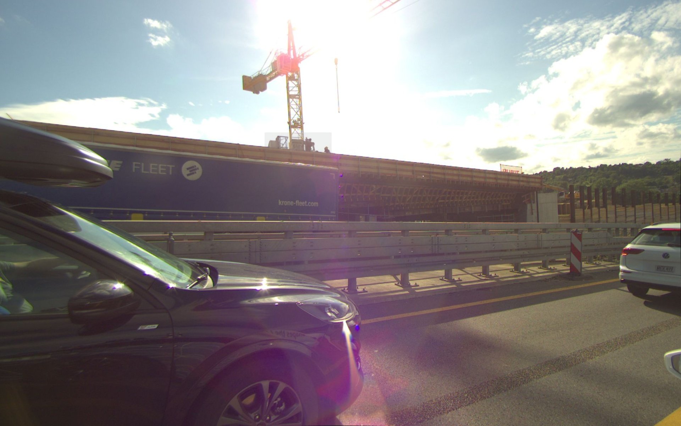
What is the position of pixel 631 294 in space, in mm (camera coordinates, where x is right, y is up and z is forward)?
(5257, -1384, 6371)

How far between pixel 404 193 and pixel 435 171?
126 inches

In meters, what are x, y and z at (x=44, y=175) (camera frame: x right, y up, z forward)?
(-10.51, 1.35, 12.30)

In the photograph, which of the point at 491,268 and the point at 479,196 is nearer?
the point at 491,268

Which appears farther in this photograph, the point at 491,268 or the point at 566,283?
the point at 491,268

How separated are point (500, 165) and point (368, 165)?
641 inches

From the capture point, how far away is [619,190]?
49.4m

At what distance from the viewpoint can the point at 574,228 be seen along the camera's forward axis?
8.80 meters

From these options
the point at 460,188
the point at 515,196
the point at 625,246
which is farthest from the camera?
the point at 515,196

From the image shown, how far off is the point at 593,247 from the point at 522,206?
29350 mm

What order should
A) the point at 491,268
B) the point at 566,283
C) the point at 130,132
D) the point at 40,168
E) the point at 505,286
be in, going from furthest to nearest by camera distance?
1. the point at 130,132
2. the point at 40,168
3. the point at 491,268
4. the point at 566,283
5. the point at 505,286

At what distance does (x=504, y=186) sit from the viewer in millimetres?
36650

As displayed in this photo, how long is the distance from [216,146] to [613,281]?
1973 centimetres

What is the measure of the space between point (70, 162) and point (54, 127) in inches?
248

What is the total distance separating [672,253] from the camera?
5872 mm

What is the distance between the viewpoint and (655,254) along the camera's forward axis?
6.08 metres

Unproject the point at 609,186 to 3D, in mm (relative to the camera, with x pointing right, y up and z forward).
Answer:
(36400, 3845, 47644)

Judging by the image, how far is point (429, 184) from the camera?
31865 millimetres

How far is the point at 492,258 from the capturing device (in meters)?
8.68

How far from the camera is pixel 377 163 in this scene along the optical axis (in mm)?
26942

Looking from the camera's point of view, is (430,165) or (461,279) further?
(430,165)

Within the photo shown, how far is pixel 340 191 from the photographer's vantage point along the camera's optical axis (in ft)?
60.8

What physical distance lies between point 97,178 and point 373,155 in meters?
18.2
